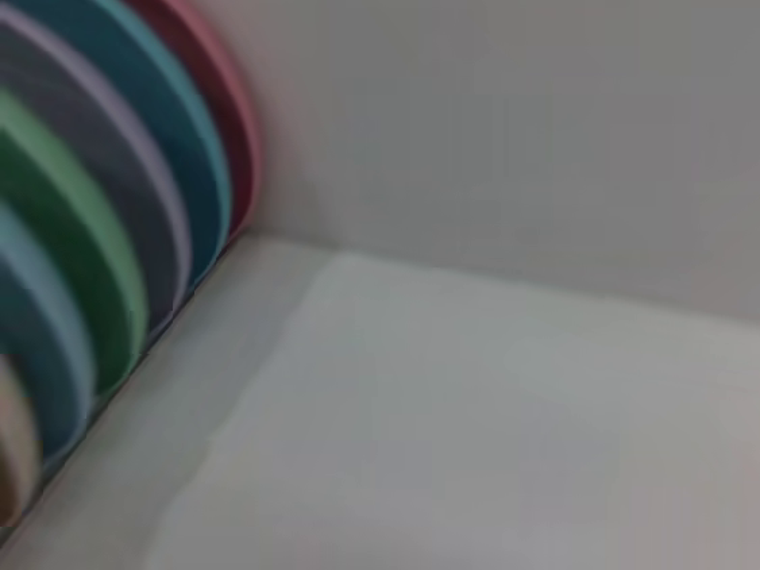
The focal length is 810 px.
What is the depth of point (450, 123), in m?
0.381
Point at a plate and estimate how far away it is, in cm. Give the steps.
Location: (70, 96)
Opposite edges: (9, 5), (185, 287)
Size in pixels = sqrt((185 - 9)^2 + (287 - 5)^2) = 332 px
Actual size: about 13.7 cm
Depth = focal length * actual size / size in pixels = 810 * 13.7 / 332 = 33.4 cm
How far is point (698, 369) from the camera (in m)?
0.387
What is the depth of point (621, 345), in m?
0.400
